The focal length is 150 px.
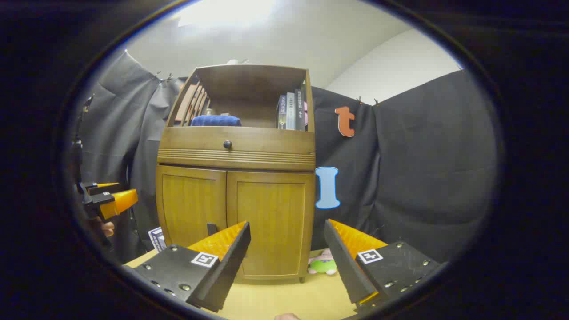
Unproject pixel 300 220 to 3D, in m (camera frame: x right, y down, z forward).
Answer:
(0.051, 0.205, 0.422)

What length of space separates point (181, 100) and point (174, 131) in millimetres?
190

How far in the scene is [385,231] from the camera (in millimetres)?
758

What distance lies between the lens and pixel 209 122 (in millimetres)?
421

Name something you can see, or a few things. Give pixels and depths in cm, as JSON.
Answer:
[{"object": "green plush toy", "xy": [322, 265], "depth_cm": 50.8}, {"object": "dark knob", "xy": [227, 144], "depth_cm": 39.2}]

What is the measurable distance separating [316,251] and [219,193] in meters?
0.840

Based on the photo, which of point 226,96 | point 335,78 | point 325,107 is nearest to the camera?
point 226,96

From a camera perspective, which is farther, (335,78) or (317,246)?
(335,78)

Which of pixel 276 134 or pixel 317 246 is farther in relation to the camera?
pixel 317 246

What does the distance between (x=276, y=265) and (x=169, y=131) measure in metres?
0.647

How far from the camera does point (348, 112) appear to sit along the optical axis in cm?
101.9

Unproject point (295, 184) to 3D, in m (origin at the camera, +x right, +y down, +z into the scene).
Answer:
(0.032, 0.072, 0.435)

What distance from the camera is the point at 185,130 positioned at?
37.7 centimetres

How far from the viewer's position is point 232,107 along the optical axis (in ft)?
2.638

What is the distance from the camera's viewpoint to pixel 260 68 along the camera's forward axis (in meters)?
0.548

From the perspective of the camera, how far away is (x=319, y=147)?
0.921 m

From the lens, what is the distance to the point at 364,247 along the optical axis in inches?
3.31

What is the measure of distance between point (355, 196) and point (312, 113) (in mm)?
735
